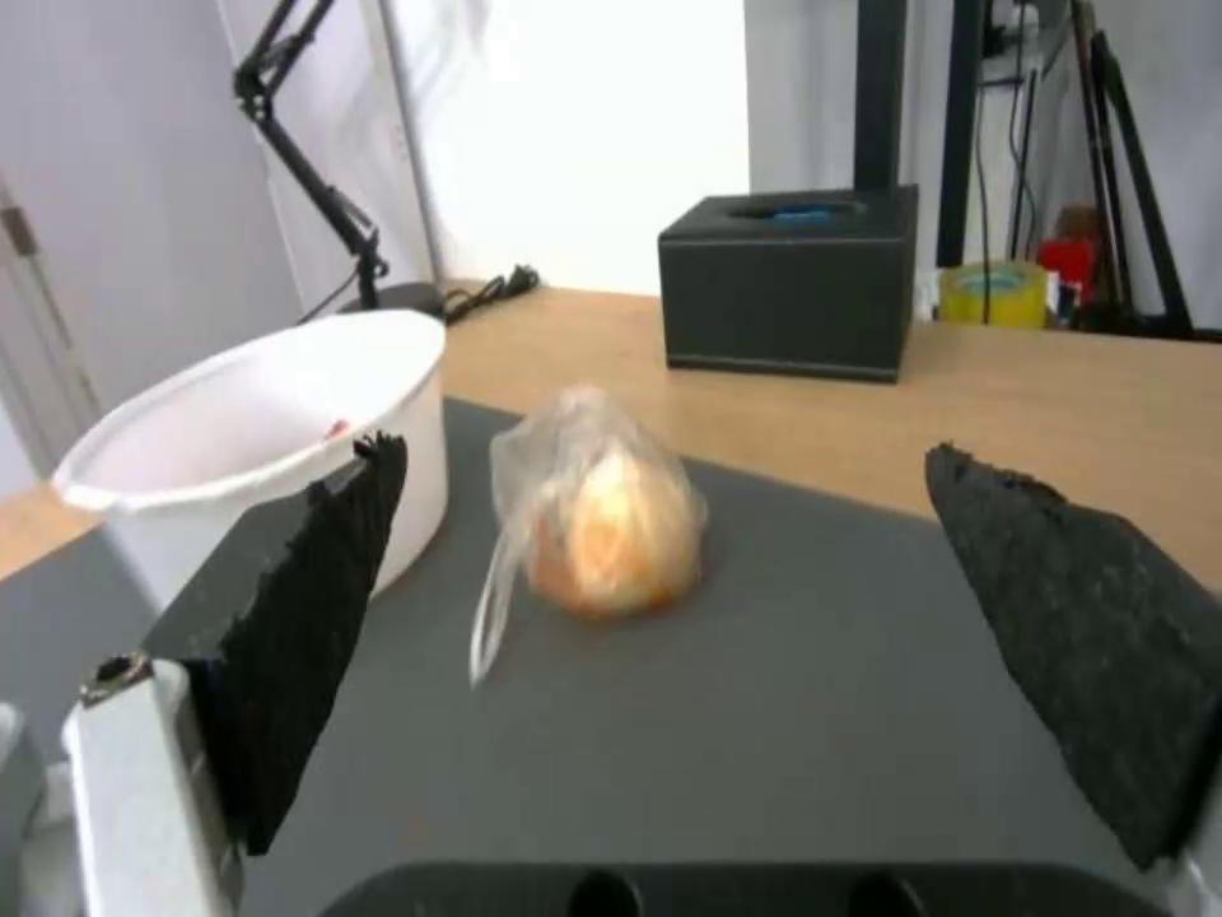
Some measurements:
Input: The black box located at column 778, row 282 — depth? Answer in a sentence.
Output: The black box located at column 778, row 282 lies at roughly 50.6 centimeters from the camera.
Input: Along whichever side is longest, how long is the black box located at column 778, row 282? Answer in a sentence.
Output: Measured along its longest side, the black box located at column 778, row 282 is about 20.1 centimeters.
